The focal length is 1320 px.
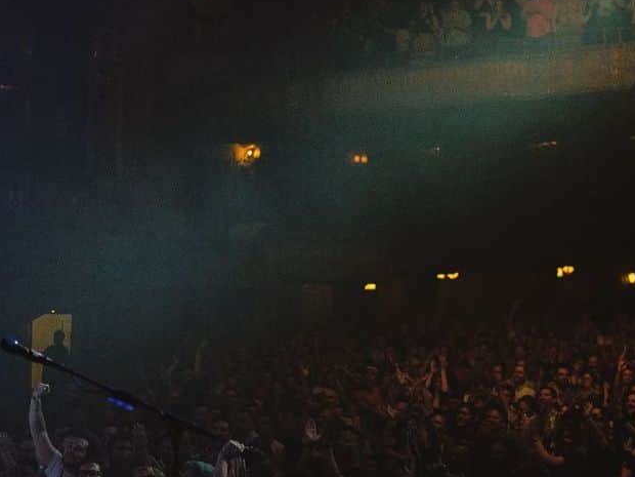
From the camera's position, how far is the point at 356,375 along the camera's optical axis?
1370cm

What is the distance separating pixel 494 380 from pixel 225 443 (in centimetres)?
602

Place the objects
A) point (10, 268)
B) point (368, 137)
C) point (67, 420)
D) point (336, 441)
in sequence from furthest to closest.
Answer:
point (368, 137) > point (10, 268) > point (67, 420) > point (336, 441)

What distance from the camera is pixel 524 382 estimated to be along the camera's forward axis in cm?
1292

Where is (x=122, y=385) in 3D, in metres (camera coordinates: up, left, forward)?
(-1.73, 2.31, 15.60)

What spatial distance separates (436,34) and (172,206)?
4294mm

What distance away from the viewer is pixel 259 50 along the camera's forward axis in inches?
745

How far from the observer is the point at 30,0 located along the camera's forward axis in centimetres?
1503

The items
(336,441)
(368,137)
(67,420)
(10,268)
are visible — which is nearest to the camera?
(336,441)

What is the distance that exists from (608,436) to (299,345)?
6845 mm

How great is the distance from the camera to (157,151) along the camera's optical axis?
1784cm

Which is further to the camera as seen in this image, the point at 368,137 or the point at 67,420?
the point at 368,137

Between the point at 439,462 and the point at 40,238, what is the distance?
26.6 feet

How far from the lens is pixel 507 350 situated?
591 inches

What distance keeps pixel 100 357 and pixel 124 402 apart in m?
13.0

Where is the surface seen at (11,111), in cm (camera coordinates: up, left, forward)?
(142, 343, 1483)

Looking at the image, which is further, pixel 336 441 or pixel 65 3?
pixel 65 3

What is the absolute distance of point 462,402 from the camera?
38.5ft

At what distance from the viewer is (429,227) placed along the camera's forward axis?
2053 centimetres

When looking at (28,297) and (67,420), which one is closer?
(67,420)

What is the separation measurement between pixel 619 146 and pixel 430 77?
11.4 ft

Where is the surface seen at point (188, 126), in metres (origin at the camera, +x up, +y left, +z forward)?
(1.56, 1.80, 18.48)

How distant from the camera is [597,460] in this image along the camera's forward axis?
8.13 m
